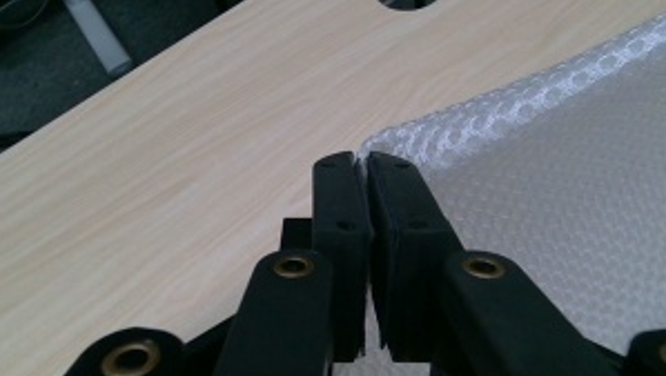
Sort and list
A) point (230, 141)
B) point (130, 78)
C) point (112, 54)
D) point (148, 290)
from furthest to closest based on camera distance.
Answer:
point (112, 54), point (130, 78), point (230, 141), point (148, 290)

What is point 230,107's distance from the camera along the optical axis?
12.53 inches

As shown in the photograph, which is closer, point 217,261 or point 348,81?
point 217,261

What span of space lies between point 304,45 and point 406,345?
0.942 feet

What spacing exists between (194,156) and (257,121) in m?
0.045

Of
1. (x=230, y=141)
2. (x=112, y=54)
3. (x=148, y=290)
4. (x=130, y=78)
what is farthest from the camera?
(x=112, y=54)

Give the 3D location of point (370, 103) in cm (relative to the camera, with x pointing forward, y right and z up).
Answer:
(30.4, 2.4, 5.3)

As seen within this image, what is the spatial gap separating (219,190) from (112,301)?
8.4 cm

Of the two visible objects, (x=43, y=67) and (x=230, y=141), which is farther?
(x=43, y=67)

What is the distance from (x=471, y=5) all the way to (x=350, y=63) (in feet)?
0.310

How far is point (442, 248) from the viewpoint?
0.080 metres

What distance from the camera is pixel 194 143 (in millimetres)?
307

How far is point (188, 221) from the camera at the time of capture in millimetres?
278

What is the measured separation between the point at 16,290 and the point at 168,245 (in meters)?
0.091

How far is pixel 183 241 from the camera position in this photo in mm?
272

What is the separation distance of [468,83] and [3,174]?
310mm

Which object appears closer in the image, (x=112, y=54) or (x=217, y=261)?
(x=217, y=261)

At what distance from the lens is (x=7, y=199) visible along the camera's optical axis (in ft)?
1.005

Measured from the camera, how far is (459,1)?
340 millimetres

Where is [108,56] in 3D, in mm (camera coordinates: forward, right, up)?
(1318, -617, 360)

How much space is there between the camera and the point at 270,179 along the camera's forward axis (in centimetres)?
28.5

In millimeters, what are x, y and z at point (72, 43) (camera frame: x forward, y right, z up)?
(1422, -773, 429)

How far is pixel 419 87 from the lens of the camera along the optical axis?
0.999 feet
